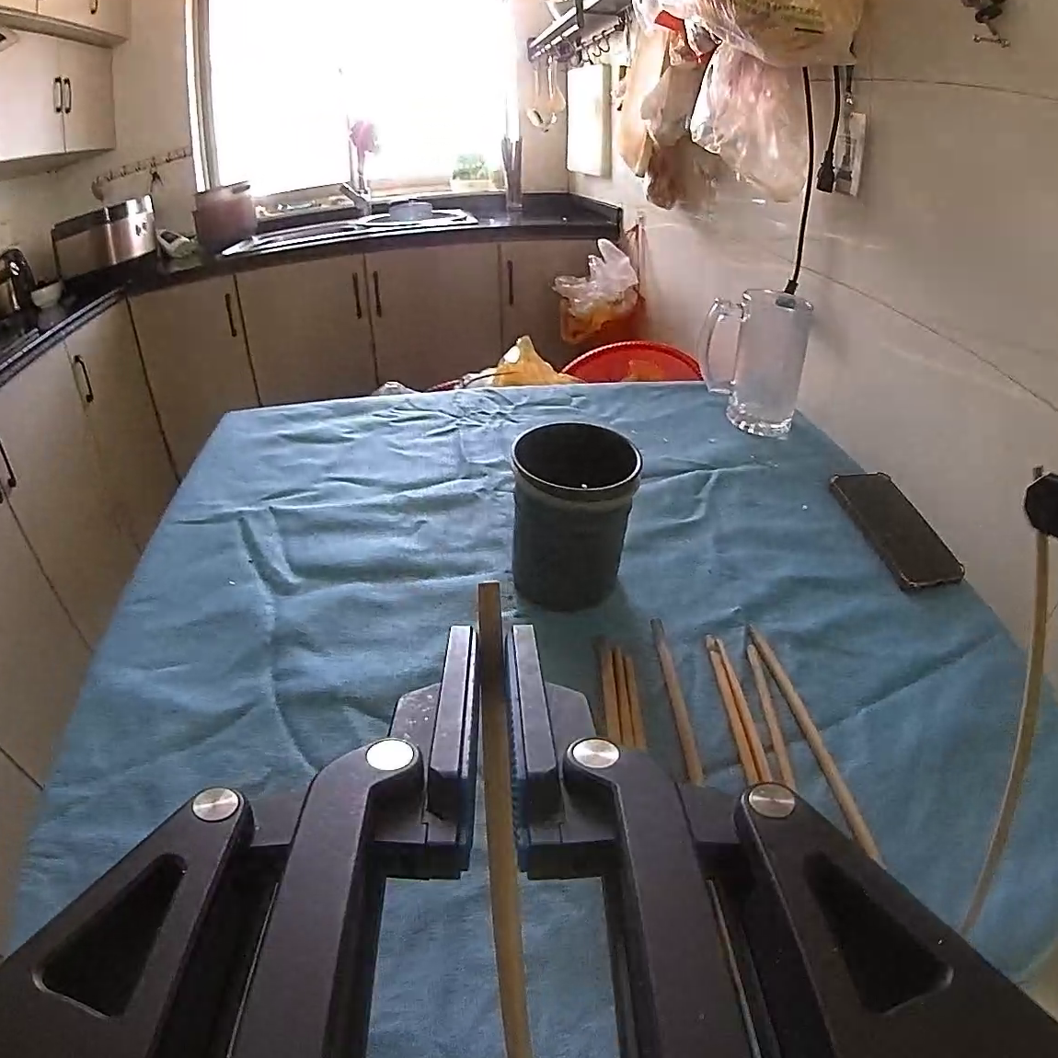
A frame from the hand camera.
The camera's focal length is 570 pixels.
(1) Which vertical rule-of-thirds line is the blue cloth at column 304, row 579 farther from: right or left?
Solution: right
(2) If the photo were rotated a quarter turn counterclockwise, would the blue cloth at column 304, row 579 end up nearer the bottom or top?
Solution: bottom
